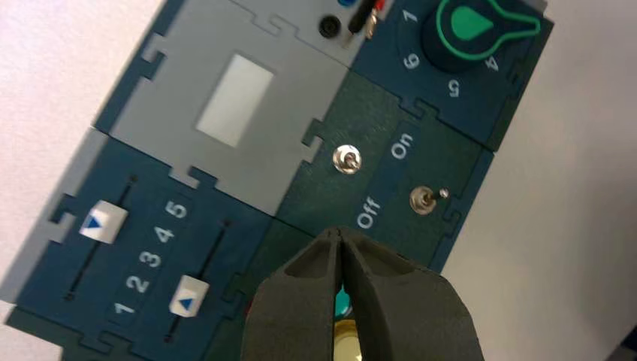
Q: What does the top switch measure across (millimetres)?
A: 17 millimeters
